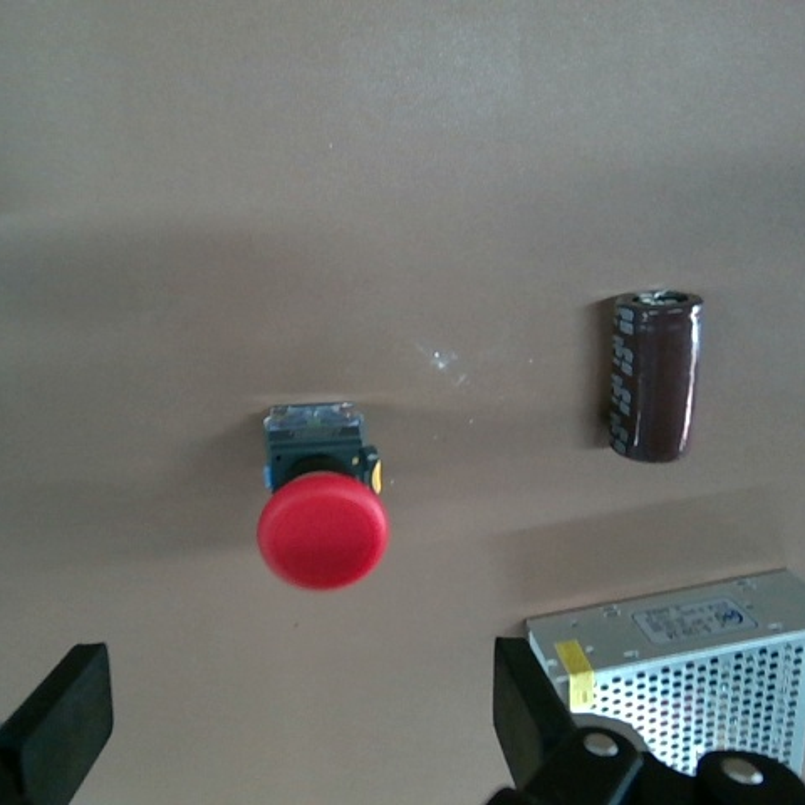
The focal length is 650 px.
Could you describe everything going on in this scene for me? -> A few electrical parts rest on a plain grey-brown surface: a red mushroom-shaped push button, a dark brown cylinder with pale printing, and a silver metal box with a perforated side. The black fingers of a gripper reach in from the bottom edge.
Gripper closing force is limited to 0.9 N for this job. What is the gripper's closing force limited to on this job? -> The closing force is limited to 0.9 N.
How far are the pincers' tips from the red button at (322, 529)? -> Approximately 3.7 cm
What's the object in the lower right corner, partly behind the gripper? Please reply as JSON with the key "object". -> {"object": "silver metal box with a perforated side, which looks like a power supply"}
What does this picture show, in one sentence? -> It shows several electrical components spread out on a plain surface, seen from just behind a black gripper.
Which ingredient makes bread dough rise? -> Yeast
